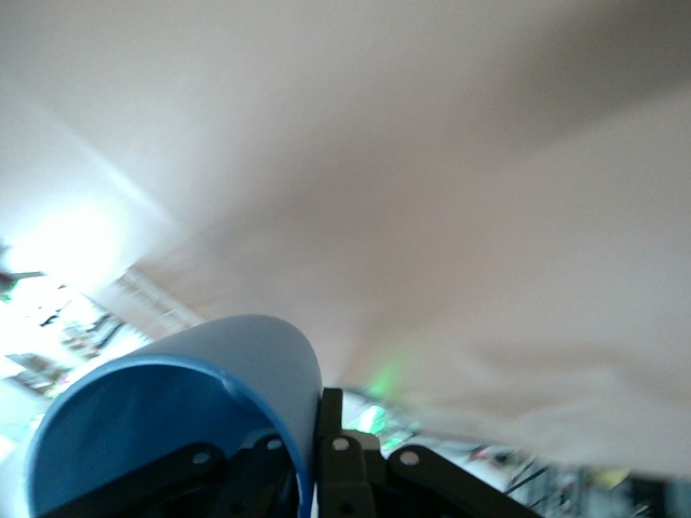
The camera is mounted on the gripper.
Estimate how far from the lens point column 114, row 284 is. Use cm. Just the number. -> 106.0
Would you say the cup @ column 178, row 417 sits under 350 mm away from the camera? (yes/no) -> Yes.
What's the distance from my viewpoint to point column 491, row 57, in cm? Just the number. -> 31.3
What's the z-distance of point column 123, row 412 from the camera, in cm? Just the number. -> 15.1
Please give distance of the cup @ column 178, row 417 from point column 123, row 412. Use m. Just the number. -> 0.026
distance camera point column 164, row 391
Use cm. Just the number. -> 16.8
